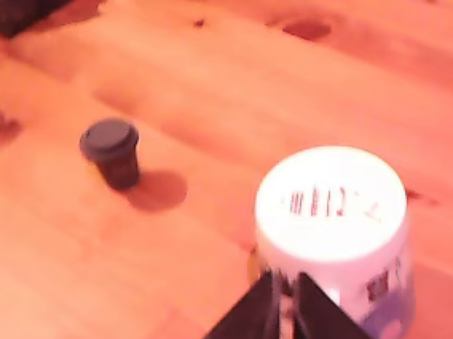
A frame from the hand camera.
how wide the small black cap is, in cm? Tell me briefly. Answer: I'd estimate 3.6 cm.
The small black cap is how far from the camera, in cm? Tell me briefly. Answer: 44.6 cm or so.
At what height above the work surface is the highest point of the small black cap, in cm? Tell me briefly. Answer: It reaches 4.2 cm.
